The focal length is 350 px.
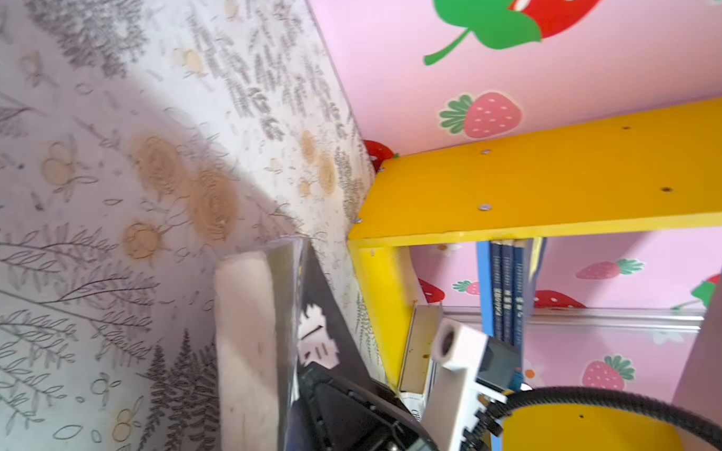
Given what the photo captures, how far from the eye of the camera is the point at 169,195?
178mm

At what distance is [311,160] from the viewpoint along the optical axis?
1.104 feet

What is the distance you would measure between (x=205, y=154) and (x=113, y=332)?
0.359 feet

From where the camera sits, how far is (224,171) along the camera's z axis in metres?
0.22

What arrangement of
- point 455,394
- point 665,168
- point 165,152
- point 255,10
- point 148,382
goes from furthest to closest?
1. point 665,168
2. point 255,10
3. point 455,394
4. point 165,152
5. point 148,382

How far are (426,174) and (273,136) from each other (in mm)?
254

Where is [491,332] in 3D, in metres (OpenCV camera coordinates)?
(0.141, 0.114, 0.413)

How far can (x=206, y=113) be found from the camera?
8.34 inches

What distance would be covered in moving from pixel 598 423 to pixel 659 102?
504 millimetres

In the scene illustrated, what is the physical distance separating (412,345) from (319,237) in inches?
12.25

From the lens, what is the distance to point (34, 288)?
4.48 inches

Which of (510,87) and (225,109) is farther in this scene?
(510,87)

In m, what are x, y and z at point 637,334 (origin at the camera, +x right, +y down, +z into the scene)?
(0.559, 0.217, 0.819)

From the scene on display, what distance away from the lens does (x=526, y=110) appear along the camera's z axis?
0.48 meters

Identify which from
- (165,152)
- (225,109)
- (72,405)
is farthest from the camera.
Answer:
(225,109)

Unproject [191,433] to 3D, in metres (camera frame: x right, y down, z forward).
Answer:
(-0.095, 0.109, 0.174)

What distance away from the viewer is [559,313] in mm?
859

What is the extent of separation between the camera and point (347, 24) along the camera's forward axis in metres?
0.41

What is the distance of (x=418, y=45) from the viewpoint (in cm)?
43.2

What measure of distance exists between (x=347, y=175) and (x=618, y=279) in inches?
23.80

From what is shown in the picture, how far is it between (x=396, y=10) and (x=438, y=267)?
504 millimetres

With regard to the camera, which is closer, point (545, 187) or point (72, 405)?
point (72, 405)

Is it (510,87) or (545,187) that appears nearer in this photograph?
(545,187)
